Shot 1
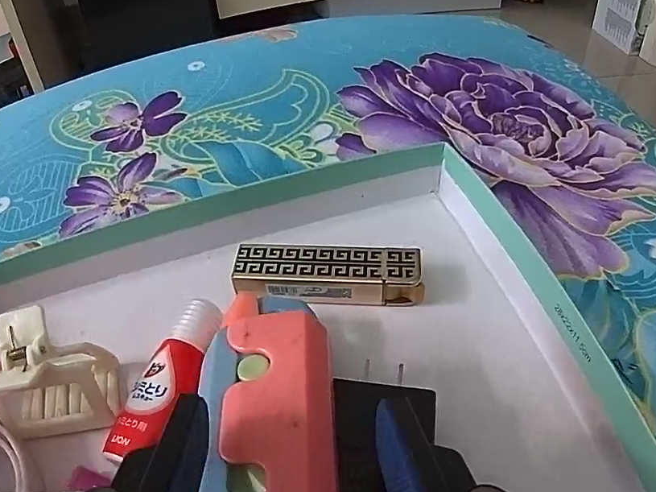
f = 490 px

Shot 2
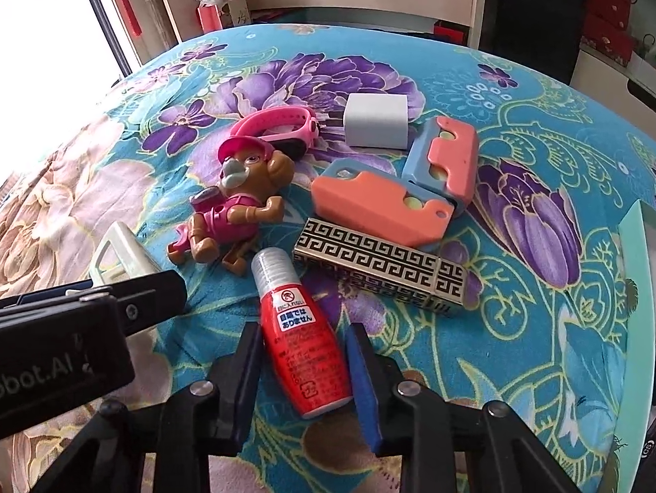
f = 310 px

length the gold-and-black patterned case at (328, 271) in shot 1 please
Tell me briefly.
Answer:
Roughly 81 mm.
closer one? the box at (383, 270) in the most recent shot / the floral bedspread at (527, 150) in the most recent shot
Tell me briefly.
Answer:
the box
